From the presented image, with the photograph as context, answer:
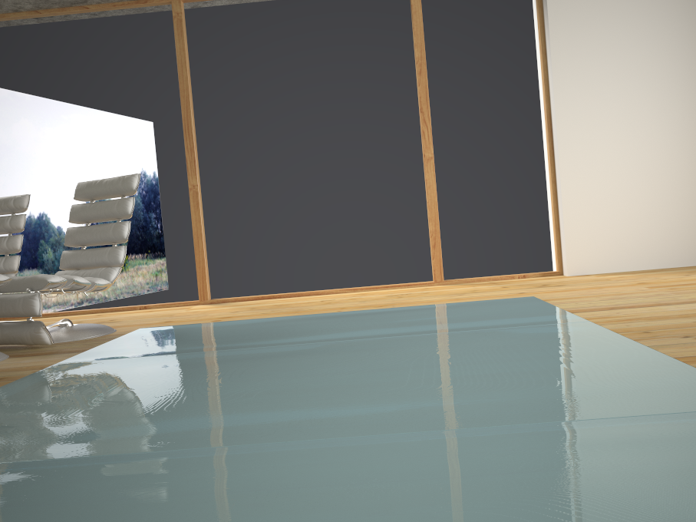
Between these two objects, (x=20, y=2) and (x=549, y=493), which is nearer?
(x=549, y=493)

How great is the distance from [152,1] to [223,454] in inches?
185

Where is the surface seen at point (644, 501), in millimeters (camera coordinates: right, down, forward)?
(492, 400, 1130)

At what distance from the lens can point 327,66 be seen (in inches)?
211

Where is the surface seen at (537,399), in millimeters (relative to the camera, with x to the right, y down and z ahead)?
(505, 369, 1810)

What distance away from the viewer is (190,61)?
540 centimetres

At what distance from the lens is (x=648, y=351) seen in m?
2.29

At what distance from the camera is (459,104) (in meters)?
5.32

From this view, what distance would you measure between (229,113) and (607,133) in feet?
9.63

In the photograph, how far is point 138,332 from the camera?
4.04m

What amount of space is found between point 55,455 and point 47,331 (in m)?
2.18

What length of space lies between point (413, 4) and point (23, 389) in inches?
160

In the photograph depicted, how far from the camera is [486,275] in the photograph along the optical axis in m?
5.38

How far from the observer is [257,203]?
17.8 ft

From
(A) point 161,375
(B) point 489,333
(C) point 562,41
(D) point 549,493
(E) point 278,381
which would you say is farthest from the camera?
(C) point 562,41

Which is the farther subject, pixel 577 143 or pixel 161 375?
pixel 577 143

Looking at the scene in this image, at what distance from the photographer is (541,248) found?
5345 mm

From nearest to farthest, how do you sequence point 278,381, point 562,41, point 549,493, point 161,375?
point 549,493 → point 278,381 → point 161,375 → point 562,41

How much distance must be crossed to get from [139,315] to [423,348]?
3.02 m

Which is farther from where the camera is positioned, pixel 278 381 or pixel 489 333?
pixel 489 333

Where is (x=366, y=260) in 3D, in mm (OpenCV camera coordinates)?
(147, -3, 5412)

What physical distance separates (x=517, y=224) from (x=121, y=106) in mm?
3288

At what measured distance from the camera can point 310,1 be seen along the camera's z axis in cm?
533
